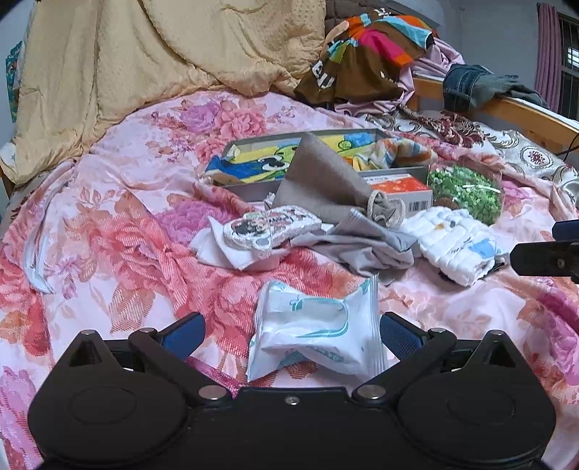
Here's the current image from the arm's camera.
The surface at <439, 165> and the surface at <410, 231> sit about 0.191 m from each other.
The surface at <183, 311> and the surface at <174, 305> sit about 0.011 m from each other.
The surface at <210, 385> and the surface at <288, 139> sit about 0.588 m from each other.
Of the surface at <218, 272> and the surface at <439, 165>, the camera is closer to the surface at <218, 272>.
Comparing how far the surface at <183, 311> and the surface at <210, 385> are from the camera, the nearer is the surface at <210, 385>.
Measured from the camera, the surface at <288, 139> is 0.575 m away.
